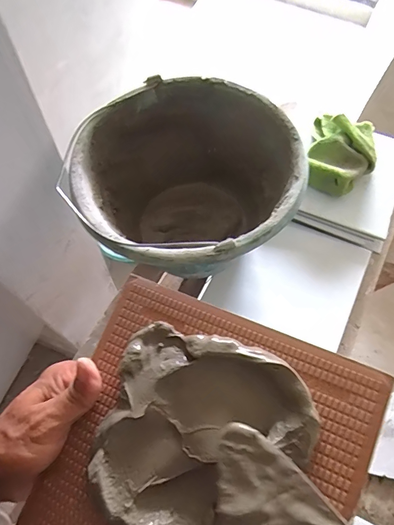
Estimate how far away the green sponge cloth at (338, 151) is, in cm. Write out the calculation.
Edge pixels: (339, 114), (339, 197)
Physical size ≈ 12.8 cm
Size in pixels = 197 - 114 = 83 px
Focal length ≈ 380 px
Distance from the camera = focal length * physical size / size in pixels = 380 * 12.8 / 83 = 58.6 cm
